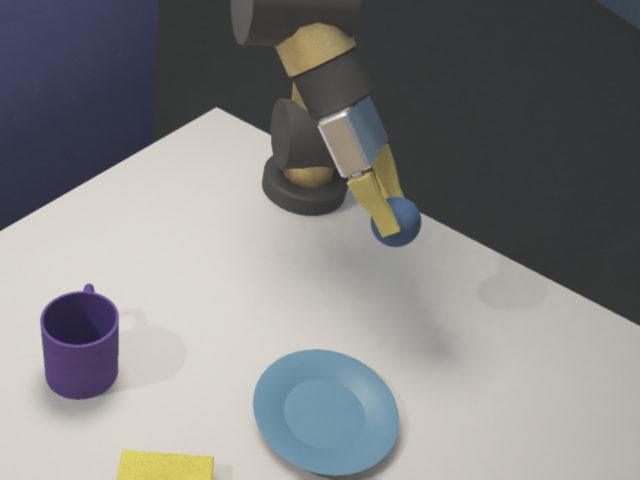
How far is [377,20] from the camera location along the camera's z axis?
3.412m

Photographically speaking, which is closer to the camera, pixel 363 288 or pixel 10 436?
pixel 10 436

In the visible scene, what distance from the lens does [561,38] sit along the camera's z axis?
145.14 inches

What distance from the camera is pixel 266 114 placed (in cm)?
259.2

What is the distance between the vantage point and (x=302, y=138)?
0.983 m

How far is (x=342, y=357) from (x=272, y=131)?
0.378m

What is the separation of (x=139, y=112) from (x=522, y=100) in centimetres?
216.4

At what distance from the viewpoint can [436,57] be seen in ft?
10.590

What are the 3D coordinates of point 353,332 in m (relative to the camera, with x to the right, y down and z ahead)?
(0.042, 0.117, 0.904)

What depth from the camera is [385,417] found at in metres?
0.800

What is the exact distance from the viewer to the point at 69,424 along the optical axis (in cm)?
73.3

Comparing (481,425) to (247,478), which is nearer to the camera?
(247,478)

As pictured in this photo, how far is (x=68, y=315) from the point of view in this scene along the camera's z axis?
30.27 inches

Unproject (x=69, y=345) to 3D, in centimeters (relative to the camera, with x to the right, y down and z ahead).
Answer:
(-24.6, 10.4, 70.1)

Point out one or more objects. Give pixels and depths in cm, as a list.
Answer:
- ball (404, 221): 77.1 cm

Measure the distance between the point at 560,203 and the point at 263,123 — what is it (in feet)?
3.575

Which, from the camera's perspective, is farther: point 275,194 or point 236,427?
point 275,194

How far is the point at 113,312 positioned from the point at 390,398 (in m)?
0.324
